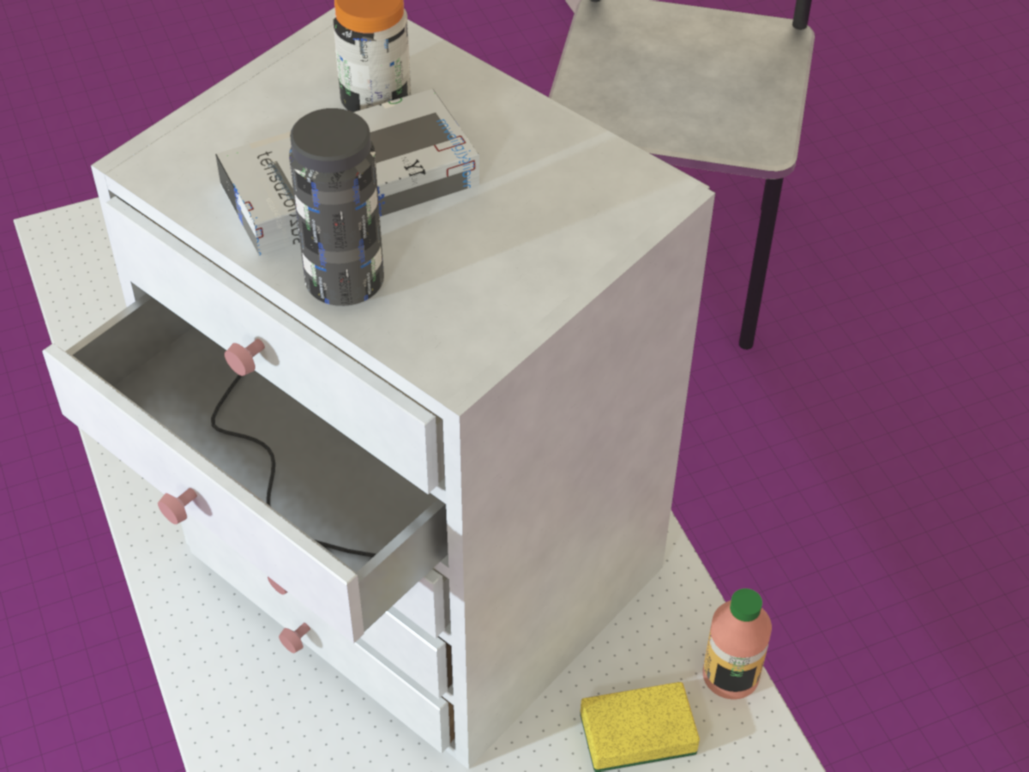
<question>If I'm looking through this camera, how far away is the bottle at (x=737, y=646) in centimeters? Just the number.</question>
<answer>158</answer>
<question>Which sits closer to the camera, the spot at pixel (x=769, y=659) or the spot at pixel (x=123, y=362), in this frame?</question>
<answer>spot at pixel (x=123, y=362)</answer>
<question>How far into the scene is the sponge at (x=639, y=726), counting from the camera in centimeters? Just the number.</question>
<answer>159</answer>
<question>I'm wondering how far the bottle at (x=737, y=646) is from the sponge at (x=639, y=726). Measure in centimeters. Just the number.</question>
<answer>13</answer>
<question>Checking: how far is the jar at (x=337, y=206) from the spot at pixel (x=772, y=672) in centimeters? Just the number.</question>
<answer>165</answer>
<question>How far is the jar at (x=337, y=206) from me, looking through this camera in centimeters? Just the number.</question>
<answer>116</answer>
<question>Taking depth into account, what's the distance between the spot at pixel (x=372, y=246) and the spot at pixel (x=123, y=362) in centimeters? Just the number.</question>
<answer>36</answer>
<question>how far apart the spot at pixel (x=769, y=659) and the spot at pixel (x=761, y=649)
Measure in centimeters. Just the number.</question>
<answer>107</answer>
